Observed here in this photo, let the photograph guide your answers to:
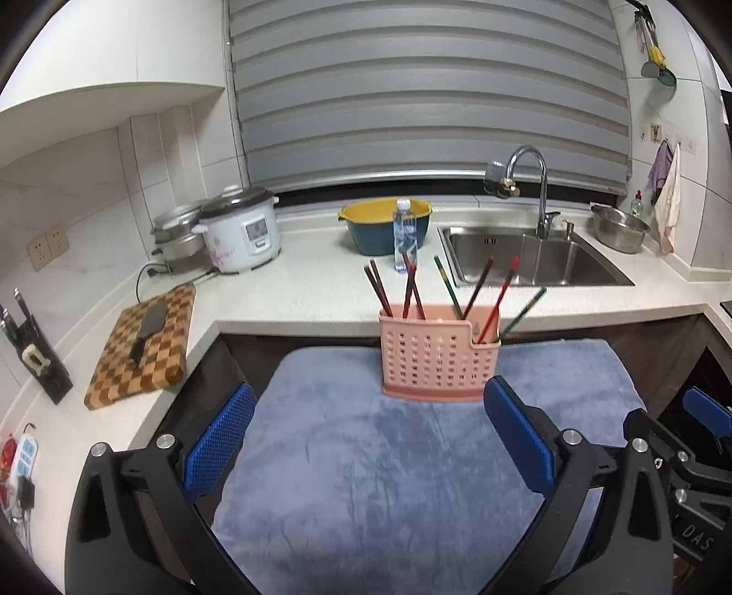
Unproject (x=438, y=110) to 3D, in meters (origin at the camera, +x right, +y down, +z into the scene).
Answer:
(0.258, -0.664, 0.822)

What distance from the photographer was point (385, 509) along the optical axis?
0.284 meters

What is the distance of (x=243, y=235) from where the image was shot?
0.738 metres

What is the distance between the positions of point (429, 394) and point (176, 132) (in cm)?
123.8

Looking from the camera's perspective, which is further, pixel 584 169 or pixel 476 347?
pixel 584 169

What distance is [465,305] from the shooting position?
1.833ft

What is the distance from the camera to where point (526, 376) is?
43.3 centimetres

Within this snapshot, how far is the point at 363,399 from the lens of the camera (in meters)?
0.455

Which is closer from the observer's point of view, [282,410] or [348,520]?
[348,520]

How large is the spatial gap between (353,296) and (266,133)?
0.791 meters

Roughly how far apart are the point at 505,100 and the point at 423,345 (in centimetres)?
96.3

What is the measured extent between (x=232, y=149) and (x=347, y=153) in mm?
474

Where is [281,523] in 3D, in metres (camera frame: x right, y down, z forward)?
(-0.112, 0.297, 0.269)

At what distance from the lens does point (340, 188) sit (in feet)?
3.504

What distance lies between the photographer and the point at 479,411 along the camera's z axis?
393 mm

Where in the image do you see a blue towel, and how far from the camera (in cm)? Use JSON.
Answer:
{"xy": [366, 458], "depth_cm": 35.6}

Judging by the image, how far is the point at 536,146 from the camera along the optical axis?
2.702 feet

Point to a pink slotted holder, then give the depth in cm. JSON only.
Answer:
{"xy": [430, 362], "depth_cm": 41.1}
